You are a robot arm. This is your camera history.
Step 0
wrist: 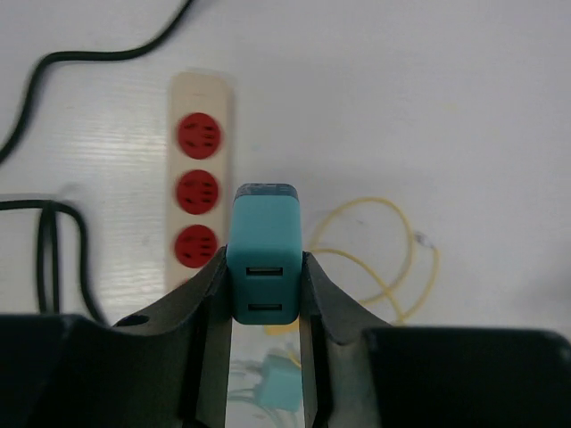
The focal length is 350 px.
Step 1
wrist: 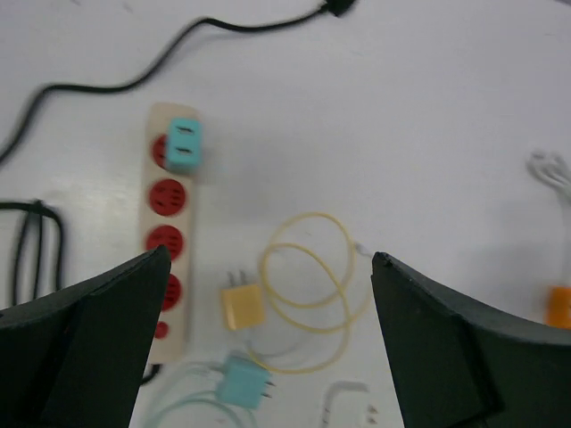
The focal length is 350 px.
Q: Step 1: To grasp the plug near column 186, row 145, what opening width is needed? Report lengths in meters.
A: 0.032
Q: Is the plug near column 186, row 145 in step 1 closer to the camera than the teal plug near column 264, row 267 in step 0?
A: No
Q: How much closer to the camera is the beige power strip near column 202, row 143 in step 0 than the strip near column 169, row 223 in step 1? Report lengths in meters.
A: 0.059
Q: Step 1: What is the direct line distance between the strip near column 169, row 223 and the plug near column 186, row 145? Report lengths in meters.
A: 0.077
